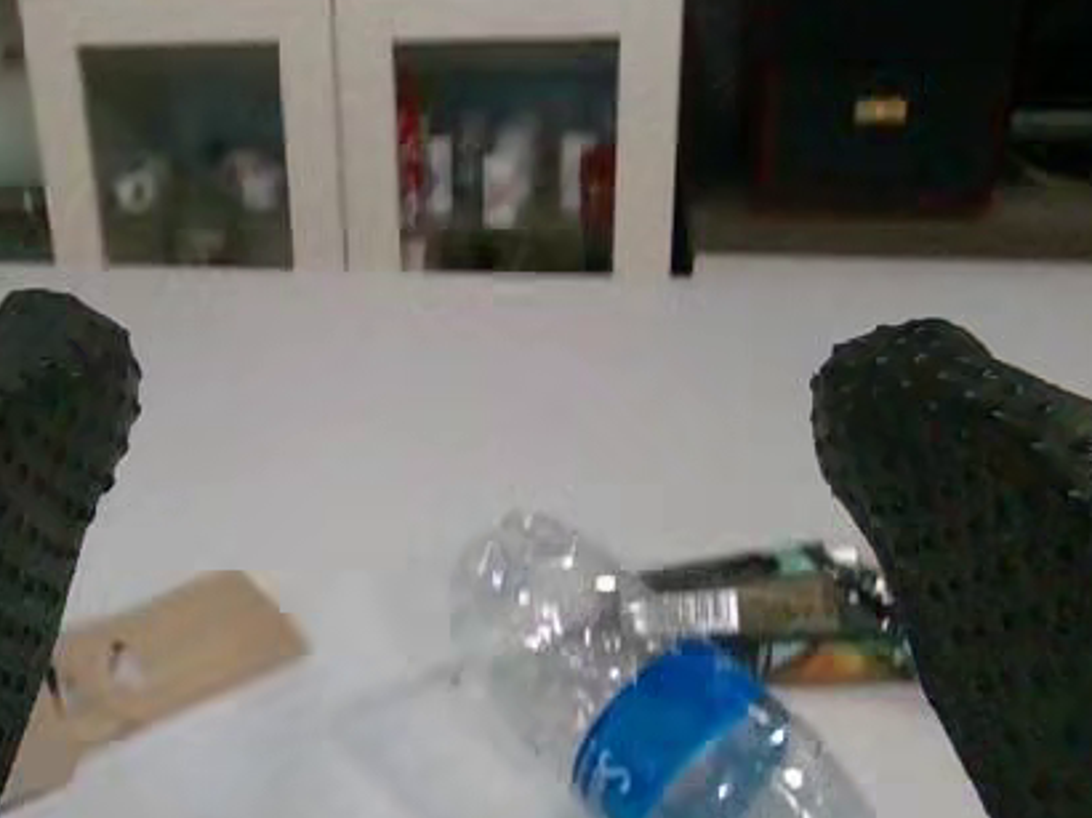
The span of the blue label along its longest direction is 1.8 inches.
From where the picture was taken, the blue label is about 9.7 inches away.
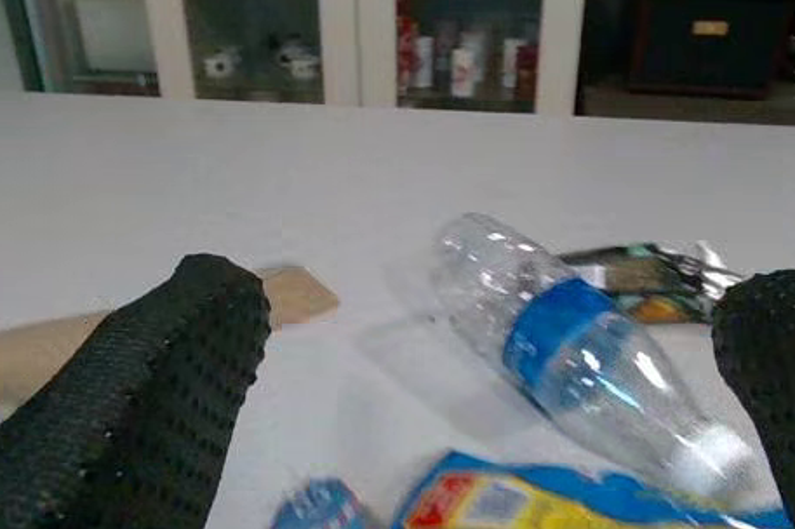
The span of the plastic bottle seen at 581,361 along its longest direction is 6.0 inches.
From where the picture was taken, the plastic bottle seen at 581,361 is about 10.3 inches away.
